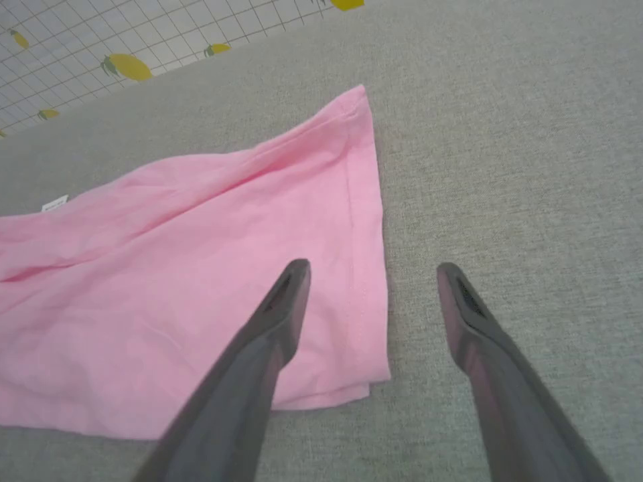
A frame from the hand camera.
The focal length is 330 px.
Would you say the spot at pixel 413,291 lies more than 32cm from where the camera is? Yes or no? No
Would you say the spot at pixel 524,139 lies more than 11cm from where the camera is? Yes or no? Yes
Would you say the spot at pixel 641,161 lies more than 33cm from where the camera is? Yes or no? No
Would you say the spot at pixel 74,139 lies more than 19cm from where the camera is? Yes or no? Yes
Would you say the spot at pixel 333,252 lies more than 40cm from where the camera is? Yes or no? No
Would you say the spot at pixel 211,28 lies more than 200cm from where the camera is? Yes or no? No
